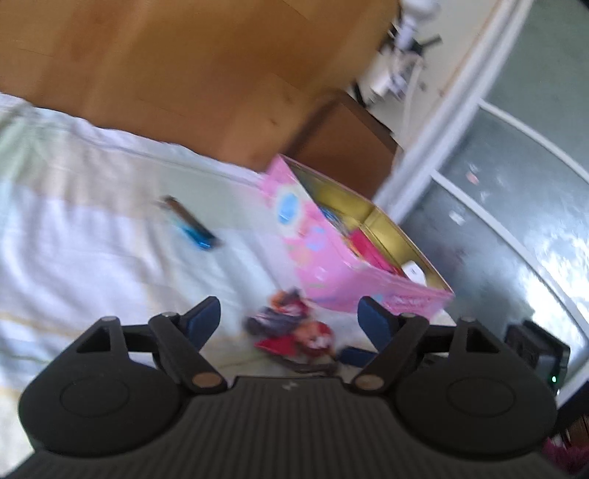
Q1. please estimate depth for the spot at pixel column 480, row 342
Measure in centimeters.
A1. Looks like 7.2 cm.

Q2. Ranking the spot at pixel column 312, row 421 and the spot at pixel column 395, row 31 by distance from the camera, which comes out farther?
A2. The spot at pixel column 395, row 31 is deeper.

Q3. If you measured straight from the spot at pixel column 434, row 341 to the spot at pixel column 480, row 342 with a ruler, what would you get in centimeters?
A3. About 1.8 cm apart.

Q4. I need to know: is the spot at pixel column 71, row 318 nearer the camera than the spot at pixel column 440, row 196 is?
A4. Yes

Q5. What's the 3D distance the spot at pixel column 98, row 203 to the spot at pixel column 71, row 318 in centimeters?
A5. Roughly 13.2 cm in a straight line.

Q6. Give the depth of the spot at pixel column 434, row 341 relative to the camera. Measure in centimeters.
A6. About 8.3 cm from the camera.

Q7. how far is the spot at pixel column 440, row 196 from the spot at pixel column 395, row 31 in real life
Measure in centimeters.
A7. They're about 45.3 cm apart.

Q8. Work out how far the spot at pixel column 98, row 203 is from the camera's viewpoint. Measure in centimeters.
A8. Roughly 21.3 cm.

